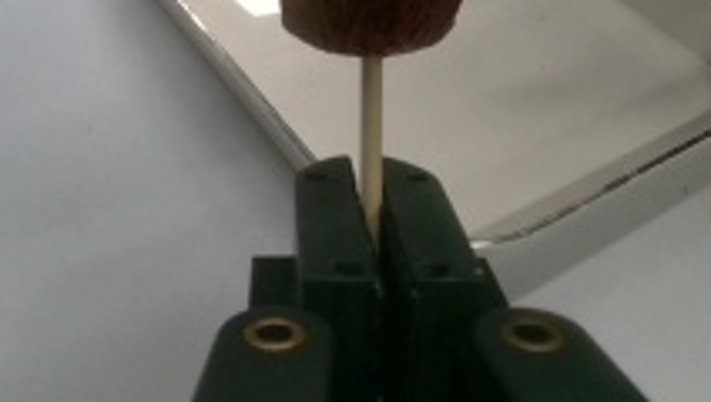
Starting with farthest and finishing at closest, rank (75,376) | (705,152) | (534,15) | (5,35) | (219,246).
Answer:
(534,15), (705,152), (5,35), (219,246), (75,376)

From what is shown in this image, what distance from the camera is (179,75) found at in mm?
185

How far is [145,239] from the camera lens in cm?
15.0

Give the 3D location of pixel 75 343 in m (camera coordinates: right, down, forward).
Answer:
(-0.053, 0.027, 0.133)

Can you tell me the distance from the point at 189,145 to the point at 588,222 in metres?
0.097

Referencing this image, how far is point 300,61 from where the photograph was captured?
193mm

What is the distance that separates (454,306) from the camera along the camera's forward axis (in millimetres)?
76

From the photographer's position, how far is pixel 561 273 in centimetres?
16.8

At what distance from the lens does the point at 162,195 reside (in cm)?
15.8

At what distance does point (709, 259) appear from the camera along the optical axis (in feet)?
0.589

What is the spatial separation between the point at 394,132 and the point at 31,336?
0.096 m

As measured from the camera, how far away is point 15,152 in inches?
6.23

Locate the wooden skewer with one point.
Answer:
(370, 135)

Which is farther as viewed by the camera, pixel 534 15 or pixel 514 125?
pixel 534 15

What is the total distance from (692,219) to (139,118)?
13.8 centimetres

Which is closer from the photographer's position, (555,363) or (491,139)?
(555,363)

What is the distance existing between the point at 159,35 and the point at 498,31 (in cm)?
9.9

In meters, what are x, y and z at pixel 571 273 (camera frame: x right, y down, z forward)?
(0.048, 0.016, 0.168)
